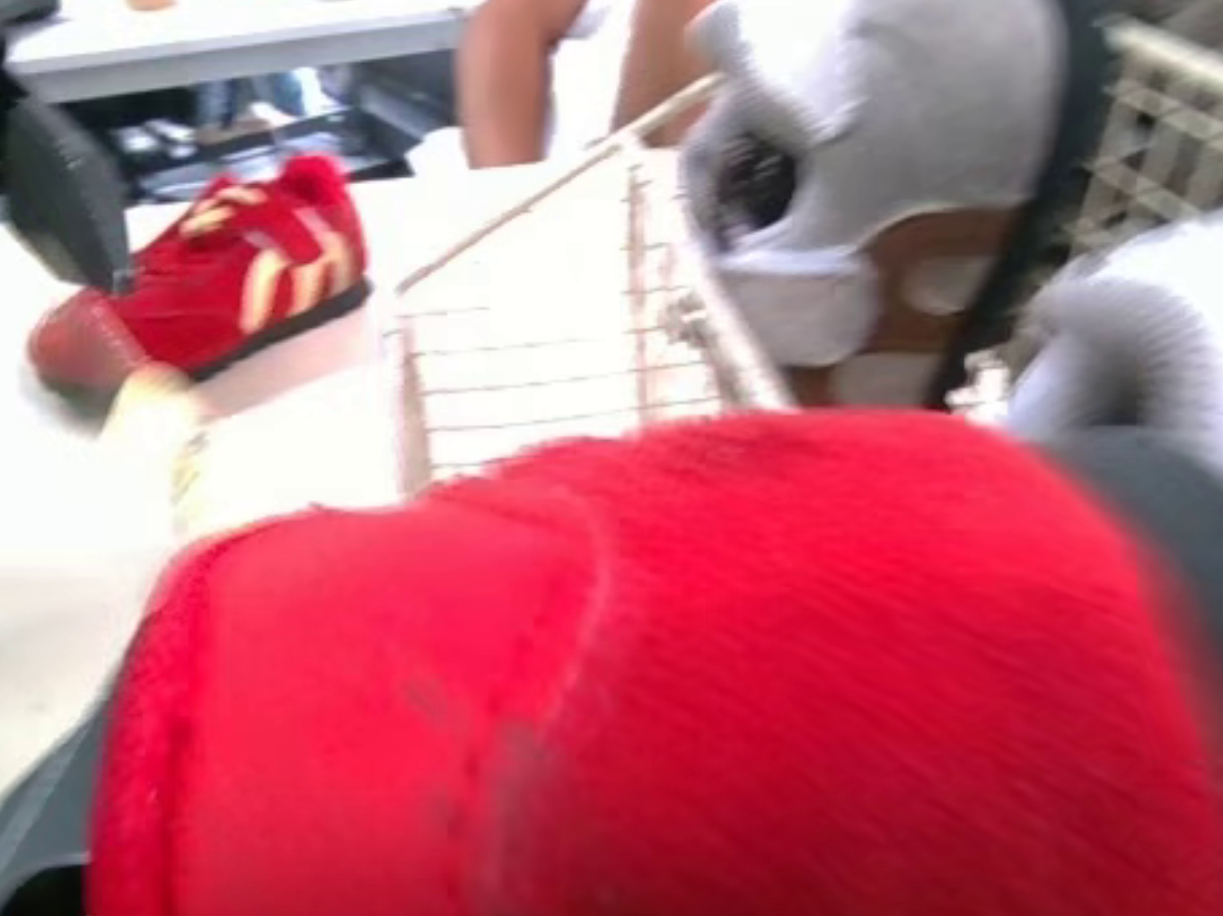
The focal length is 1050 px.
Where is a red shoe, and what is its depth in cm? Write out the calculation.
Location: (262, 262)
Opposite edges: (30, 360), (356, 212)
Span in pixels = √((356 - 30)² + (360 - 212)²) = 358 px
Physical span ≈ 15.9 cm
Depth = focal length × physical span / span in pixels = 1050 × 15.9 / 358 = 46.6 cm
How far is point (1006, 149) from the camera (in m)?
0.176
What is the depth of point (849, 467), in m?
0.064
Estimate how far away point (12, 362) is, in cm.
48.0
